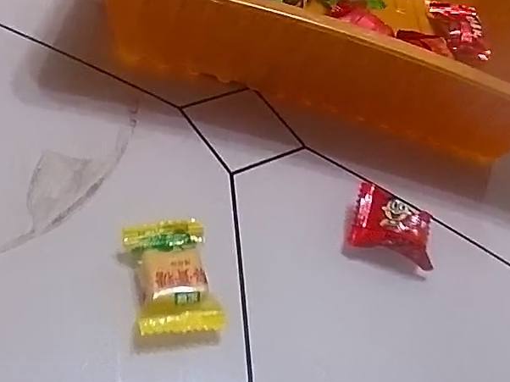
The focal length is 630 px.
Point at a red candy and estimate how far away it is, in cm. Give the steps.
Location: (383, 221)
Opposite edges: (354, 212), (428, 236)
Apparent size = √((428 − 354)² + (236 − 212)²) = 78 px
Physical size ≈ 3.4 cm
Distance from the camera = focal length × physical size / apparent size = 630 × 3.4 / 78 = 27.5 cm
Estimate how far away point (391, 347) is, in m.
0.248
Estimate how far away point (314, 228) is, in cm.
27.2
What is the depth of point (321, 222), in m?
0.275
